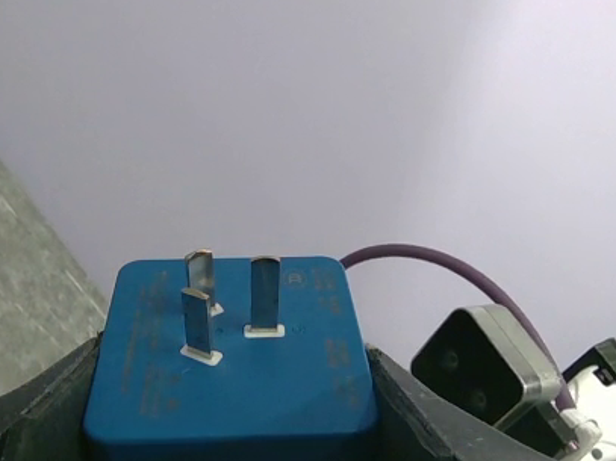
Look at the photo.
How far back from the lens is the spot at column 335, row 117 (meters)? 0.713 m from the camera.
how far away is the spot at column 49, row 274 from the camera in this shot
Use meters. Looks like 0.631 m.
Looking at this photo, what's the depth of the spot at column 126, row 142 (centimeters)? The camera is 71.9 cm from the spot at column 126, row 142.
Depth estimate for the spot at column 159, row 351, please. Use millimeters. The spot at column 159, row 351 sits about 124 mm away.
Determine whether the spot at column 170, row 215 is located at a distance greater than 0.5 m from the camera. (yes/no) Yes.
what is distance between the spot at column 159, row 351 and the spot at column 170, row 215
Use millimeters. approx 617 mm
